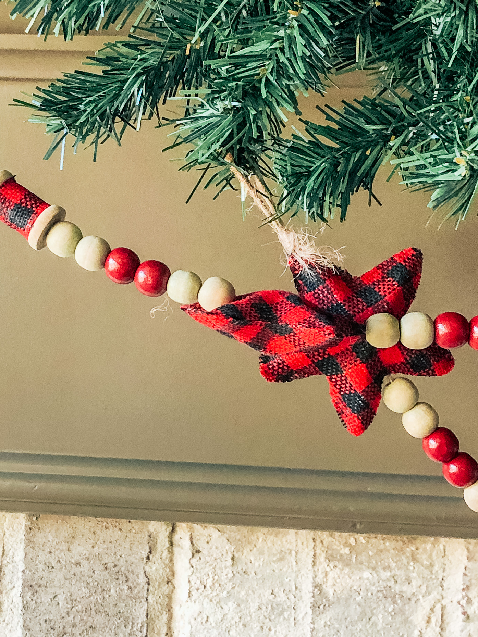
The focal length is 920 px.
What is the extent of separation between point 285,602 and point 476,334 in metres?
0.39

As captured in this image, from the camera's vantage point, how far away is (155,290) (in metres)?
0.44

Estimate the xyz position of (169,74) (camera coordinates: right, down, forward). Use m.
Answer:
(-0.03, -0.11, 0.42)

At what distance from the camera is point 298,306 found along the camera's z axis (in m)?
0.43

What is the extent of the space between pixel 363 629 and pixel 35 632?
262mm

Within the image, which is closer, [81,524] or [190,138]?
[190,138]

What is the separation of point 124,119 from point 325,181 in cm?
10

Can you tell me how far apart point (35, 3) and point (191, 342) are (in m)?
0.34

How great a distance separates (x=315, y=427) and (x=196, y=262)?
0.50ft

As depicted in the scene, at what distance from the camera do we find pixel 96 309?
699 mm

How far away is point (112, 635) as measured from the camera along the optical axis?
75 cm

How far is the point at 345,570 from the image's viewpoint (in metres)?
0.75

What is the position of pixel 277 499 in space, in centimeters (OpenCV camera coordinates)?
(3, 13, 70)

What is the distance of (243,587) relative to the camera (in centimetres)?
75

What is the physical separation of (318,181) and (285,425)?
0.32 metres

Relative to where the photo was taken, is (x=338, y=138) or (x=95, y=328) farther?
(x=95, y=328)

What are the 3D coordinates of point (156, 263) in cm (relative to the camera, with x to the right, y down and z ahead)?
(-4, -3, 44)

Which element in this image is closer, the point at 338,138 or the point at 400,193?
the point at 338,138

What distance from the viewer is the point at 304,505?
2.29ft

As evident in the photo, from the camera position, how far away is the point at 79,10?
40 centimetres

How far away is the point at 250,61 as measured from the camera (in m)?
0.38
